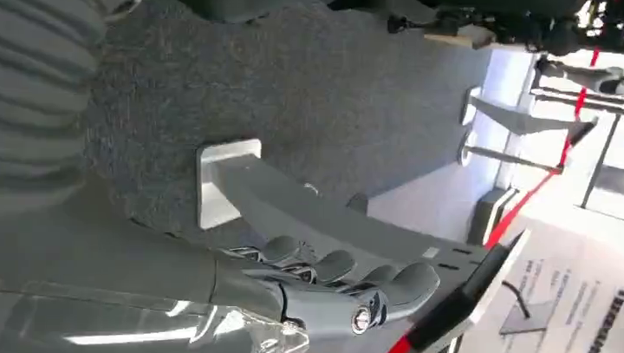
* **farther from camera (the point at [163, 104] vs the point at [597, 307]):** the point at [597, 307]
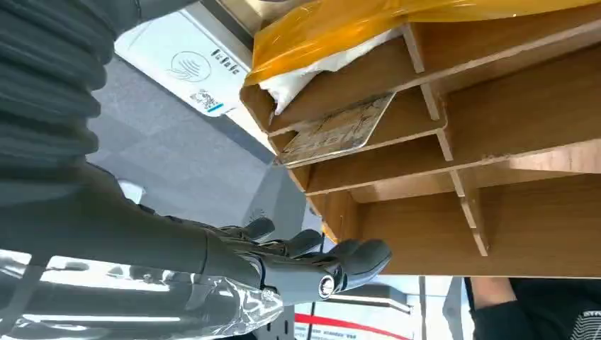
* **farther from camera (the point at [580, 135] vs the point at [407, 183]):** the point at [407, 183]
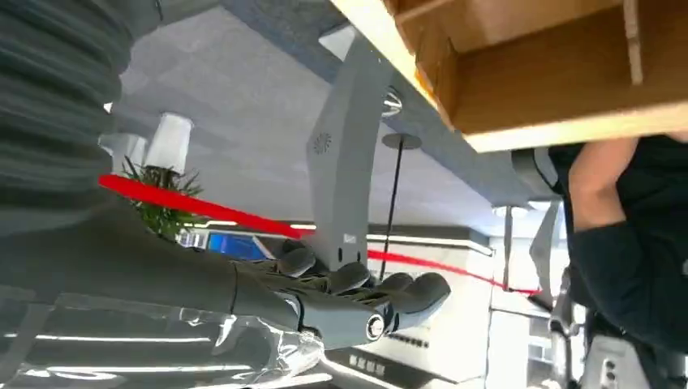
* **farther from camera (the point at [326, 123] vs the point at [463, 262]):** the point at [463, 262]
